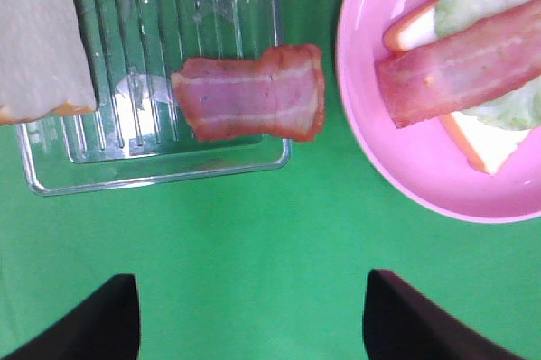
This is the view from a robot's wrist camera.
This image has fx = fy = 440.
jaw tip to the bread near (26, 69) distance: 5.4 inches
forward gap from the gripper tips along the gripper's axis to the green cloth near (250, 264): 6.1 inches
lateral gap from the fingertips to the green cloth: right: 0.1 inches
required lateral move for the plate near (417, 157): right
forward reach from the jaw tips to the plate near (417, 157): 6.6 inches
